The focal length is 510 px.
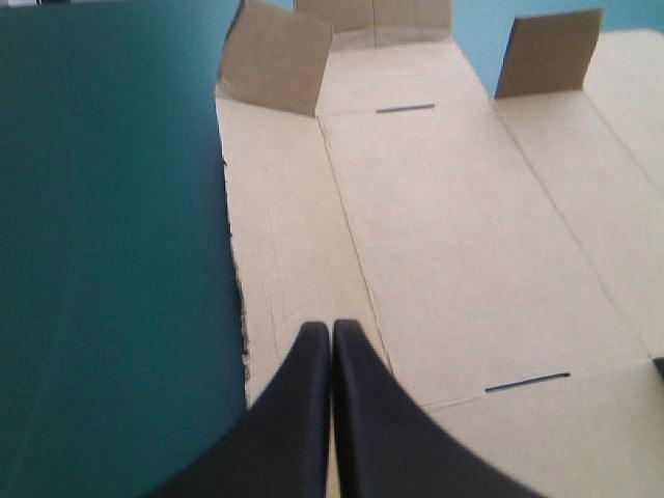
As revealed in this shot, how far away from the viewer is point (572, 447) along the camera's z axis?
324 millimetres

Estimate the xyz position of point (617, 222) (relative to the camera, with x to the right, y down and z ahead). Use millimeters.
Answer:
(246, -1, 441)

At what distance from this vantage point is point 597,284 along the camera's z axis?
0.400 m

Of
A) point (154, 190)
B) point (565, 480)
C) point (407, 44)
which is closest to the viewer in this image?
point (565, 480)

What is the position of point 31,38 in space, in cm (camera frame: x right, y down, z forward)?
(-31.4, -19.5, 54.9)

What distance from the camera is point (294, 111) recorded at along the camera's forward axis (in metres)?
0.501

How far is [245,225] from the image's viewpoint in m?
0.414

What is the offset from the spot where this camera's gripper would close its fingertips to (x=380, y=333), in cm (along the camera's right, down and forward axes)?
(3.5, 4.7, 24.4)

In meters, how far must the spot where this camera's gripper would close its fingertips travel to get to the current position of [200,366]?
0.244

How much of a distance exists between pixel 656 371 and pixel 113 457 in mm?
358

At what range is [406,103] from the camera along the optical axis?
0.523 m

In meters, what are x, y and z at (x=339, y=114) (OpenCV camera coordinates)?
(0.011, -0.107, 0.505)

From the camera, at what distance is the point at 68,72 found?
0.518 m

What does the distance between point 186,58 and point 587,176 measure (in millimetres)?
416

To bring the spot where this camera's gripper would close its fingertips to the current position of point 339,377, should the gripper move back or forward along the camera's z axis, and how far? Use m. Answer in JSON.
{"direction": "back", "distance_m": 0.026}

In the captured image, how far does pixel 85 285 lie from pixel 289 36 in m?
0.274

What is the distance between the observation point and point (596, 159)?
1.604 ft

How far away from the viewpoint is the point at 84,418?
0.314 m

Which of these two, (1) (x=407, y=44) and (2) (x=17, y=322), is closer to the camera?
(2) (x=17, y=322)

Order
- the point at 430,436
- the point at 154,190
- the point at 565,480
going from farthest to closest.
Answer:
the point at 154,190 > the point at 565,480 > the point at 430,436

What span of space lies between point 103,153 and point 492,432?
37.8 cm

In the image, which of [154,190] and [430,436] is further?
[154,190]

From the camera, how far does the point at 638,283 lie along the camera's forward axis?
1.324 feet

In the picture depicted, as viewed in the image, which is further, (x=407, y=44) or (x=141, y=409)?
(x=407, y=44)

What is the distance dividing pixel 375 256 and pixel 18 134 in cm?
33.3

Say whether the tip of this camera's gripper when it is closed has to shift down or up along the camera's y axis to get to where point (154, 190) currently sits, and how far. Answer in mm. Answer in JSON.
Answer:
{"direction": "up", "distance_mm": 59}

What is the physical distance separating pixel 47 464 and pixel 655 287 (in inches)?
17.17
